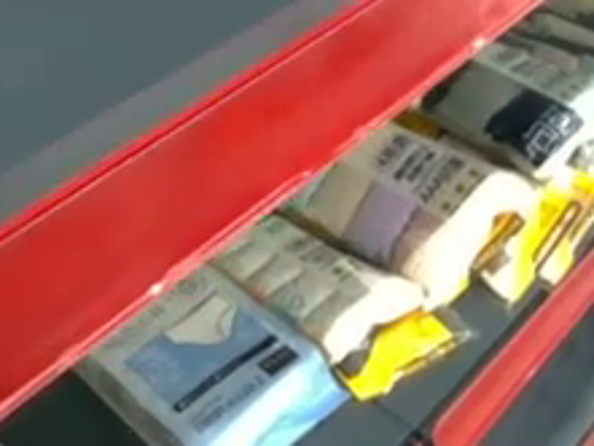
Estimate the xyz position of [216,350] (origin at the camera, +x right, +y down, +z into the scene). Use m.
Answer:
(-0.058, 0.090, 0.623)

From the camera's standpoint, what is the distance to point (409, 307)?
0.678 metres

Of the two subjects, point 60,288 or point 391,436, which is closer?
point 60,288

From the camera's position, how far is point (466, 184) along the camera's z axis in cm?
70.5

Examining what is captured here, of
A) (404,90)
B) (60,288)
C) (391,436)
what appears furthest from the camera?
(391,436)

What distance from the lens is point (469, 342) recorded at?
694 mm

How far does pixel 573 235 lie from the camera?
738mm

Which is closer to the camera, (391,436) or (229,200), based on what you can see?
(229,200)

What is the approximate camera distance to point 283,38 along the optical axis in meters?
0.254

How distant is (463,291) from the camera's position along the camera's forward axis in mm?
716

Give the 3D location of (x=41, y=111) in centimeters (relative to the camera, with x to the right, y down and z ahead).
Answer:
(-6.5, -2.8, 22.1)

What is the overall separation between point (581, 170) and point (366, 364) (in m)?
0.257

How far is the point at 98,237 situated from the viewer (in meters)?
0.218

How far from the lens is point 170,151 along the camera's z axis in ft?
0.750

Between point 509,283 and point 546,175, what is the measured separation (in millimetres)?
94

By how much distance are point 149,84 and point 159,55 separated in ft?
0.047

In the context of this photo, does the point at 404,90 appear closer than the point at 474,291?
Yes

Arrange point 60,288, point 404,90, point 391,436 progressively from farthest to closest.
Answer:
point 391,436 → point 404,90 → point 60,288

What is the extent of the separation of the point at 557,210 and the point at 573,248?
3.8cm

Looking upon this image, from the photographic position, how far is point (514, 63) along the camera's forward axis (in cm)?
78.8

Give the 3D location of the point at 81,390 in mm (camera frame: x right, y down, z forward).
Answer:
(-160, 124, 649)

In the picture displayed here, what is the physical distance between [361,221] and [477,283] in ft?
0.346

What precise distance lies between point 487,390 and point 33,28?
52.2 centimetres
